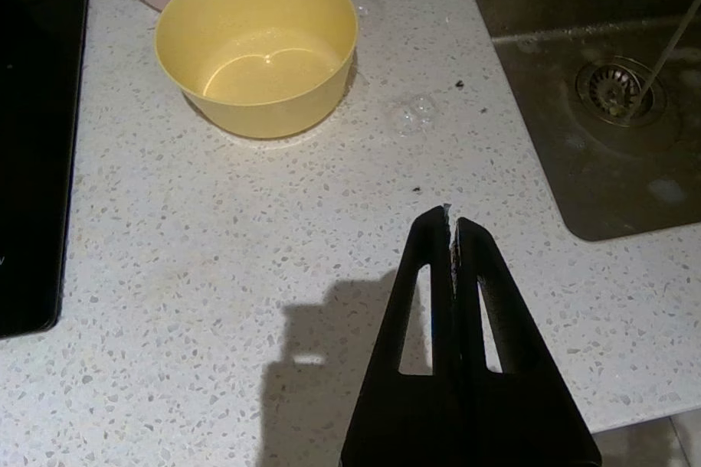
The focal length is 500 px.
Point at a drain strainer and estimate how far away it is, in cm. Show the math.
Pixel: (609, 79)
Endpoints: (577, 91), (663, 91)
Span in the image = 663 - 577 = 86 px
Actual span ≈ 11.2 cm
Depth = focal length · actual span / span in the image = 500 · 11.2 / 86 = 65.1 cm
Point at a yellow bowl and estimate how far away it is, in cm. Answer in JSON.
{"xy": [255, 31], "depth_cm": 36.4}
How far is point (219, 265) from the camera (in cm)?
28.3
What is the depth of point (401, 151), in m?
0.32
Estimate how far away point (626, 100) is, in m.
0.64
